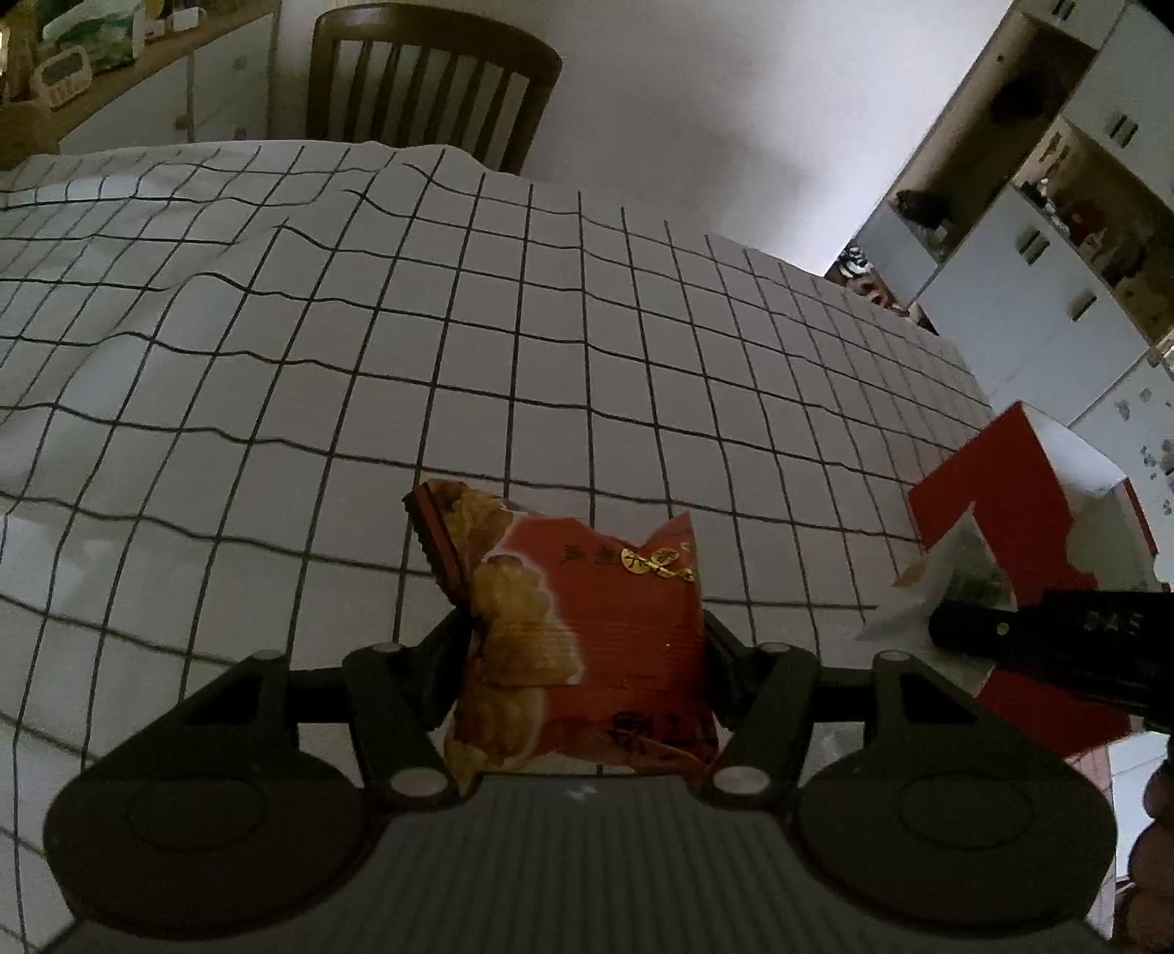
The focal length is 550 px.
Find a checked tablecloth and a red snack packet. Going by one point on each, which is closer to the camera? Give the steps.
Checked tablecloth: pixel (366, 330), depth ≈ 25.4 cm
Red snack packet: pixel (587, 646), depth ≈ 11.0 cm
Depths: 11.0 < 25.4
Answer: red snack packet
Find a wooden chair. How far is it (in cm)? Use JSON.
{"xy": [431, 34], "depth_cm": 64.8}
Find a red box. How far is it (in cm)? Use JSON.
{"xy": [984, 483], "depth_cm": 26.9}
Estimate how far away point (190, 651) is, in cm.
15.2
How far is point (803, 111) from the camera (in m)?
0.821
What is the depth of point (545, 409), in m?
0.263
